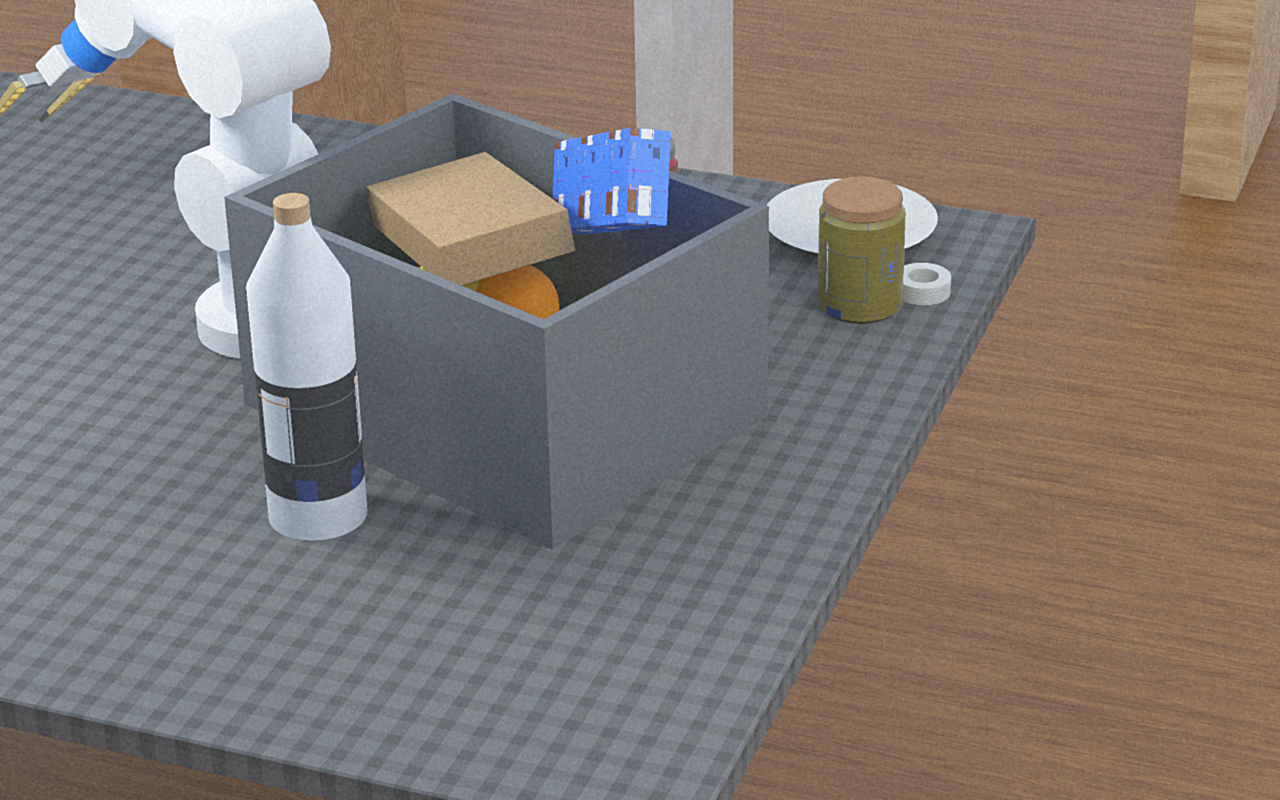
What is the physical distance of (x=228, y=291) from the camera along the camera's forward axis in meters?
2.791

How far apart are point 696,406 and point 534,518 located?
200 millimetres

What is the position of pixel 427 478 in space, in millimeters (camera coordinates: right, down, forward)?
(-192, 71, 2566)

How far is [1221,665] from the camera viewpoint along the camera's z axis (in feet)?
11.159

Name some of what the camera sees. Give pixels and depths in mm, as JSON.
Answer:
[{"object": "jar", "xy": [861, 250], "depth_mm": 2786}]

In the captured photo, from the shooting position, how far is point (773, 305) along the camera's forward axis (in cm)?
287.1

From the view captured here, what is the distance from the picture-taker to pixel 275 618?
7.874 ft

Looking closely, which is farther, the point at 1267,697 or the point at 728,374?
the point at 1267,697

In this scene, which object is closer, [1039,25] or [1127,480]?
[1127,480]

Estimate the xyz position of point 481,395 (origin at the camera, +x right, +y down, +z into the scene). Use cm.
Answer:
(-13.8, -0.4, 246.7)

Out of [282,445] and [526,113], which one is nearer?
[282,445]

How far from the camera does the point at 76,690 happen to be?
2.315 metres

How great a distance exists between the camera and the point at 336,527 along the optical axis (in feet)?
8.216

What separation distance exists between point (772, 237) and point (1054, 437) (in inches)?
38.95

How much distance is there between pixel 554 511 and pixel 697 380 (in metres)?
0.199

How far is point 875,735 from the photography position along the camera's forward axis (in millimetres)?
3292

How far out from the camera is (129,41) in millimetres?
2862

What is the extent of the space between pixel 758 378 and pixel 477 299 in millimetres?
341
